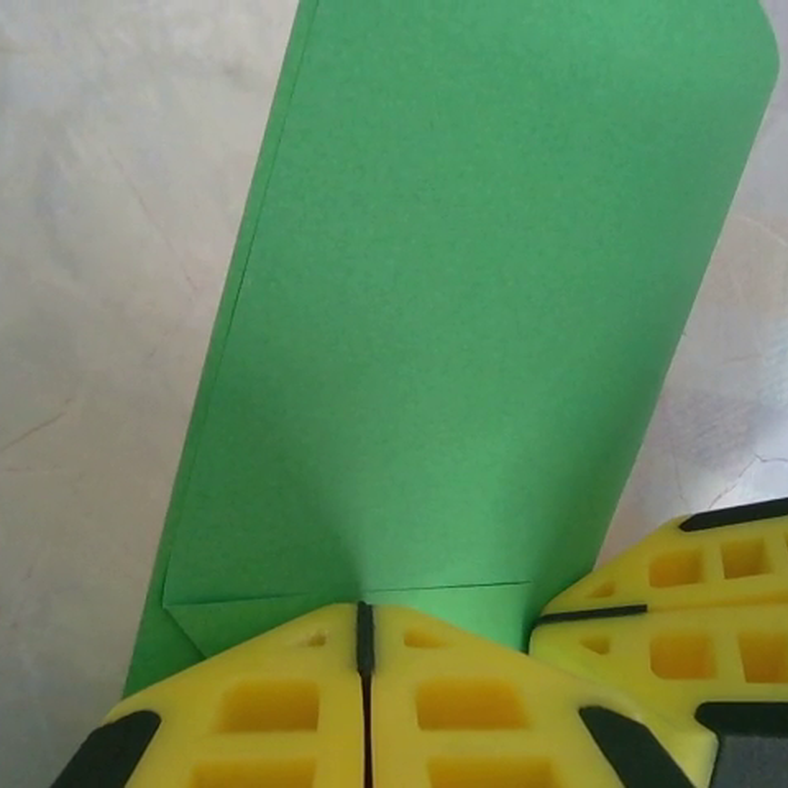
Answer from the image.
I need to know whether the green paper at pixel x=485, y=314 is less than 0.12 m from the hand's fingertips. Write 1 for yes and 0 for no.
1

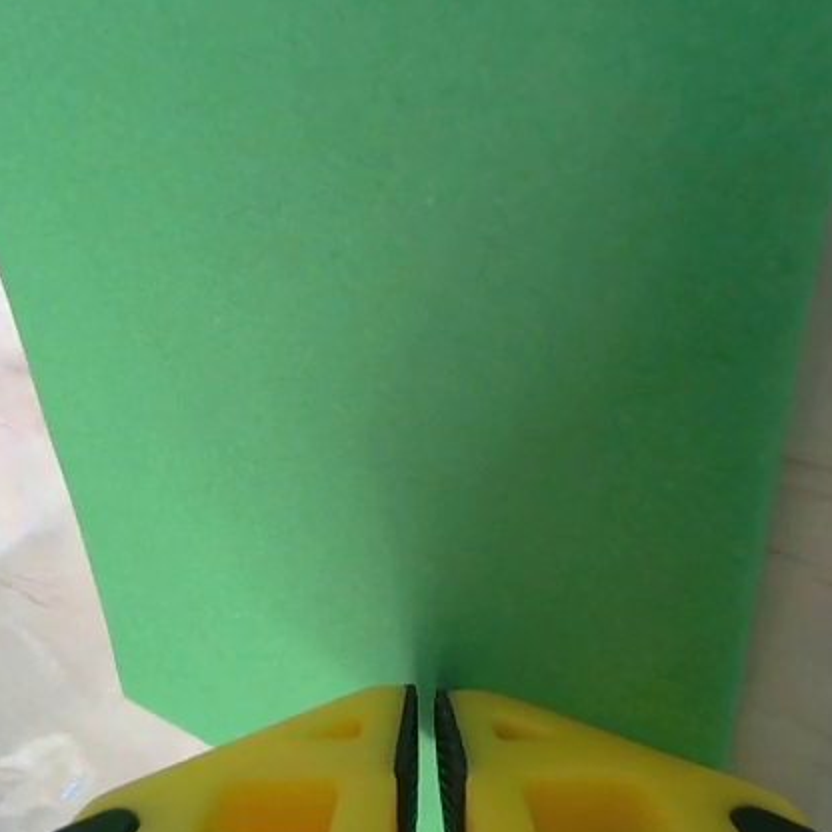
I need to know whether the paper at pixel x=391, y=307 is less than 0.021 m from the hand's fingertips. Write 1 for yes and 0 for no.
0

